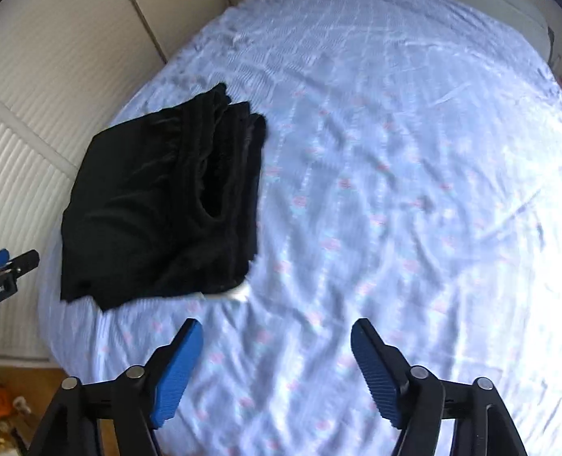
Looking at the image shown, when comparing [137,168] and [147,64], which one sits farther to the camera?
[147,64]

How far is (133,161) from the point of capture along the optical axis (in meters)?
0.317

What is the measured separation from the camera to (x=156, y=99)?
20.01 inches

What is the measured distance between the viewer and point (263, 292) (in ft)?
0.991

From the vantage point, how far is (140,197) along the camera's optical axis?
287mm

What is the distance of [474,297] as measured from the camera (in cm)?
24.4

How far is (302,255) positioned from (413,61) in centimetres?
53.3

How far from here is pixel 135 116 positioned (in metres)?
0.495

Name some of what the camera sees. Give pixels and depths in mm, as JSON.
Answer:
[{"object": "bed", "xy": [395, 178], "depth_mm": 327}]

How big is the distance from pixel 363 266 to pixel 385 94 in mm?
331

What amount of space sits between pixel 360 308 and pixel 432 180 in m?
0.215

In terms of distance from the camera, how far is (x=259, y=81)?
44.8 centimetres

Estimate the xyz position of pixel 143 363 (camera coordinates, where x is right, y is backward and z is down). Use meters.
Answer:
(-0.198, -0.278, 0.189)

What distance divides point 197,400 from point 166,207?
25.3 cm

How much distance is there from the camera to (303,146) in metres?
0.368

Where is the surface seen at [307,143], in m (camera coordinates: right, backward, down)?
(0.041, -0.369, -0.131)

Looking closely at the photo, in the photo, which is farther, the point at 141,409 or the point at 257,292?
the point at 257,292

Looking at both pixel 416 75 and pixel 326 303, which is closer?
pixel 326 303
